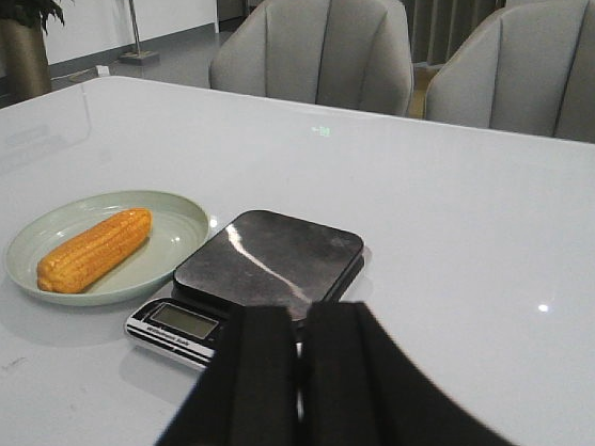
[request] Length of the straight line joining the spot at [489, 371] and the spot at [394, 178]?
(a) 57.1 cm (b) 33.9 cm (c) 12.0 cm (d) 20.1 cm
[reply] (b) 33.9 cm
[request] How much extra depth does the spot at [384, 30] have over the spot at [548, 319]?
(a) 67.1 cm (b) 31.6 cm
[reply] (a) 67.1 cm
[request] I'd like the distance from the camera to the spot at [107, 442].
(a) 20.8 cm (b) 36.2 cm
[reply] (b) 36.2 cm
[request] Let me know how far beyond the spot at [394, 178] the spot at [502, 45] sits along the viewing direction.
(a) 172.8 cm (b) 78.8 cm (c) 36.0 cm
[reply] (c) 36.0 cm
